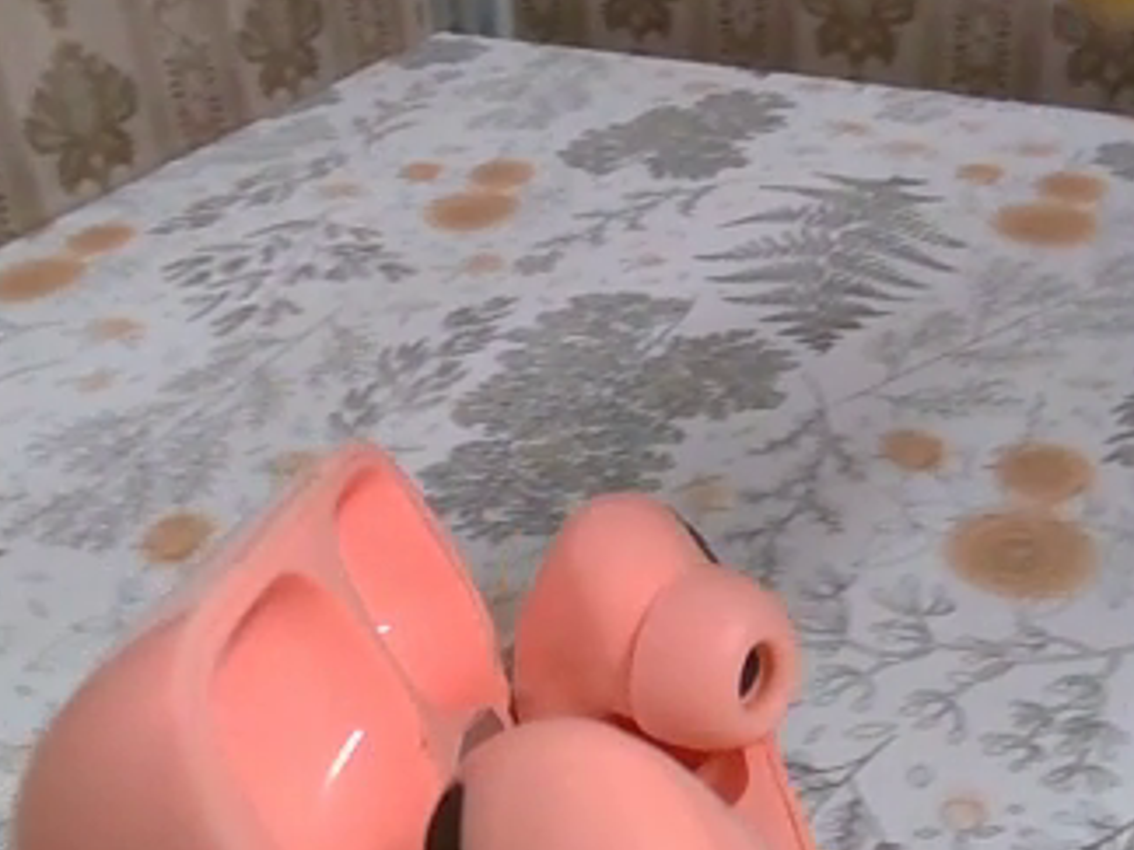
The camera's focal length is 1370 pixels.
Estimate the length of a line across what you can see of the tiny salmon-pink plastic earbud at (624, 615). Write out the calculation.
True size ≈ 2.0 cm
Edge pixels: (526, 596), (797, 649)
Size in pixels = √((797 − 526)² + (649 − 596)²) = 276 px
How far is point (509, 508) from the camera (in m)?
0.403
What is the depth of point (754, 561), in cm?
37.5
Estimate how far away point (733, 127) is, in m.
0.656
